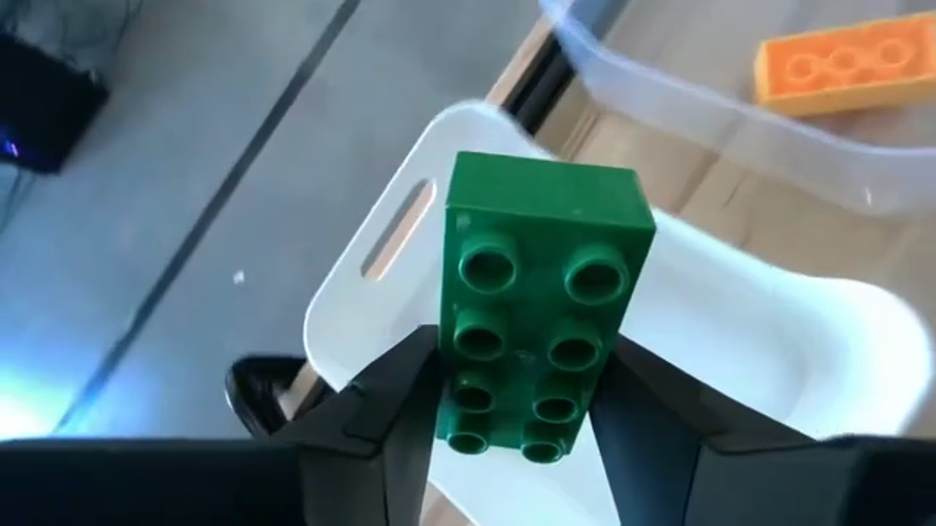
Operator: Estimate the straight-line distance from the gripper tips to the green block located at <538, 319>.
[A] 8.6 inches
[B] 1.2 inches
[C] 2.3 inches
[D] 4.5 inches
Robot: [B]
